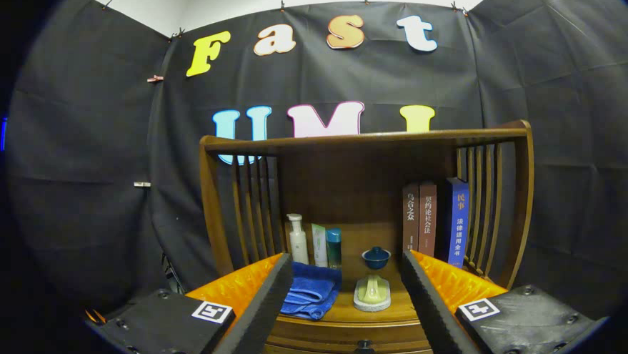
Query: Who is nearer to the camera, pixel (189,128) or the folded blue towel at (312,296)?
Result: the folded blue towel at (312,296)
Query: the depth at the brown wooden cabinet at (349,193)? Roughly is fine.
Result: 67 cm
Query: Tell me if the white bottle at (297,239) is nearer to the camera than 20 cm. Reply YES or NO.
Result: NO
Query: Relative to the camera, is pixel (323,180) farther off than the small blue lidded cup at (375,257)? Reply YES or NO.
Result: YES
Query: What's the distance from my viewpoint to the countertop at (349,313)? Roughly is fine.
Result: 39 cm
